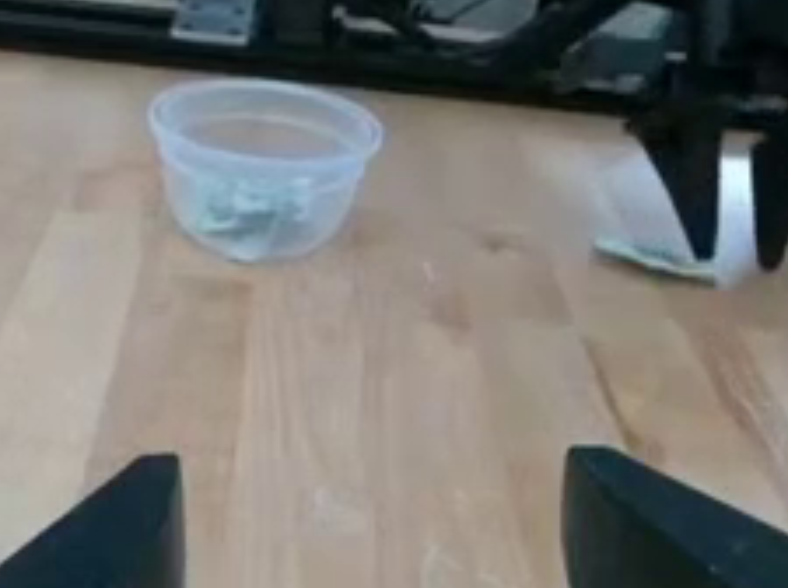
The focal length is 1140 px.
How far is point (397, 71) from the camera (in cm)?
74.2
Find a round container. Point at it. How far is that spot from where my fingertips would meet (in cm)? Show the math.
Where the fingertips would meet: pixel (367, 486), depth ≈ 11.0 cm
Round container: pixel (264, 204), depth ≈ 50.2 cm
Ahead = object depth − fingertip depth = 50.2 − 11.0 = 39.2 cm
Right of the fingertips ≈ -0.9 cm
Down from the fingertips ≈ -5.6 cm
Straight-line distance = √(ahead² + right² + down²) = √(39.2² + (-0.9)² + (-5.6)²) = 39.6 cm
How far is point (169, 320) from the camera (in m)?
0.462
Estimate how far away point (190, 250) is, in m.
0.518
